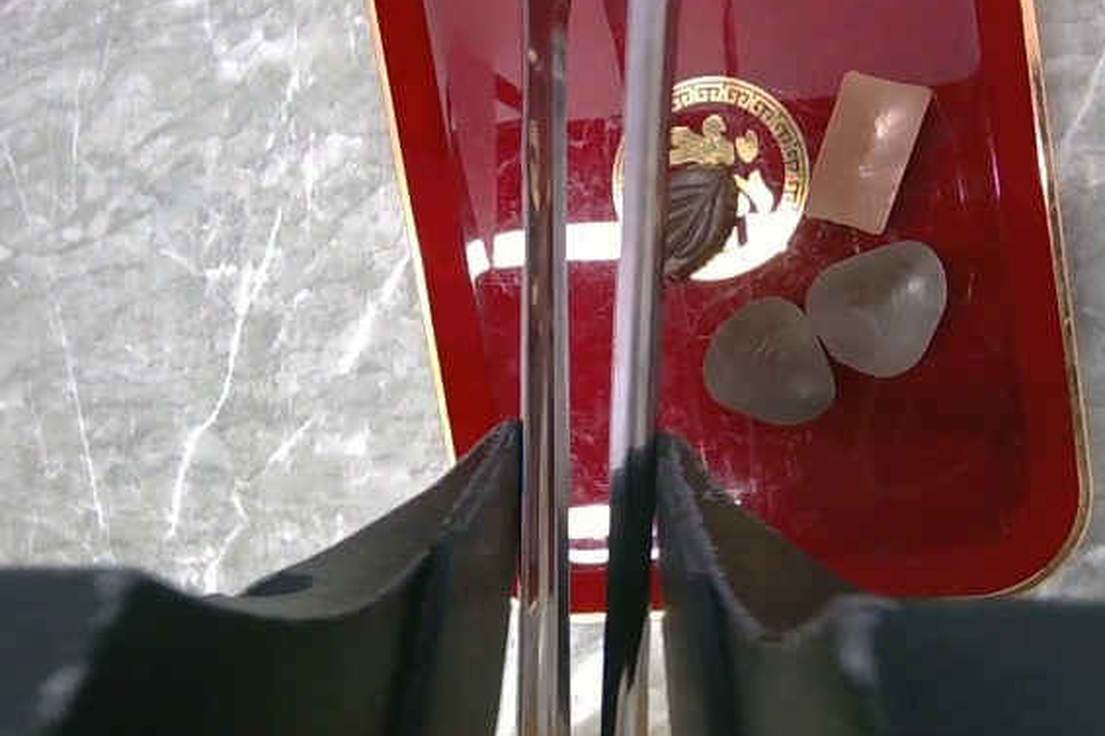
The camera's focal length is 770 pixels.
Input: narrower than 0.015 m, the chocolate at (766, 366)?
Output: No.
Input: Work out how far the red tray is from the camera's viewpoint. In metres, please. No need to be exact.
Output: Approx. 0.21 m.
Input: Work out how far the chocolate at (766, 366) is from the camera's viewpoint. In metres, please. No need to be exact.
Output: Approx. 0.19 m.
